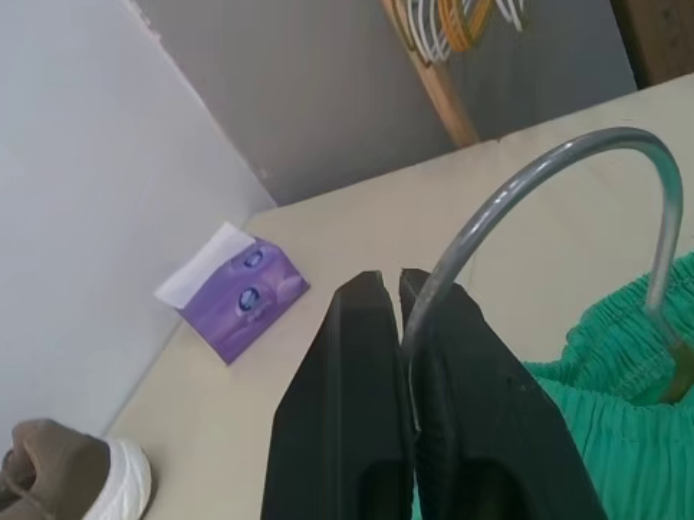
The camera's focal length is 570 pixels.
**Question:** Distance of the spot at <227, 246> from the lens?
(A) 125.7 cm
(B) 63.3 cm
**Answer:** (B)

**Question:** Distance of the spot at <423, 313> from the lens?
(A) 13.8 cm
(B) 7.6 cm
**Answer:** (B)

**Question:** Distance of the spot at <99, 0> from the lens?
(A) 100.7 cm
(B) 71.1 cm
**Answer:** (B)

**Question:** Distance of the spot at <25, 450> from the lens?
(A) 29.0 cm
(B) 65.8 cm
(C) 43.7 cm
(D) 19.2 cm
**Answer:** (C)

**Question:** Distance of the spot at <140, 206> from the lens?
(A) 49.7 cm
(B) 71.0 cm
**Answer:** (B)

